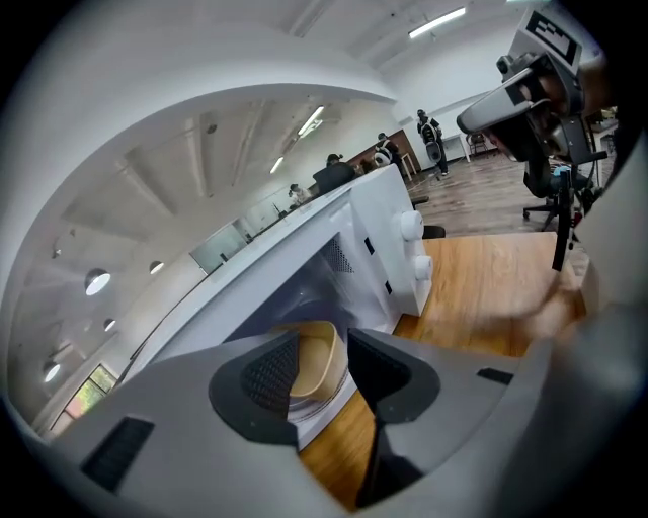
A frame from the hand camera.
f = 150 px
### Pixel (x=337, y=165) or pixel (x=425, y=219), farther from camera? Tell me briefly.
I'd go with pixel (x=425, y=219).

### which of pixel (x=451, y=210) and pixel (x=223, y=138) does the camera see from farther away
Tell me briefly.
Pixel (x=223, y=138), by depth.

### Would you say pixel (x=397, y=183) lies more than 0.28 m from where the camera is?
Nope.

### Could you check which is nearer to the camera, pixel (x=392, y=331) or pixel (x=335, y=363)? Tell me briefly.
Pixel (x=335, y=363) is the nearer one.

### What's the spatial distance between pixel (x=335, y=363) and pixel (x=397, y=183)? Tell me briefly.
It's about 0.258 m.

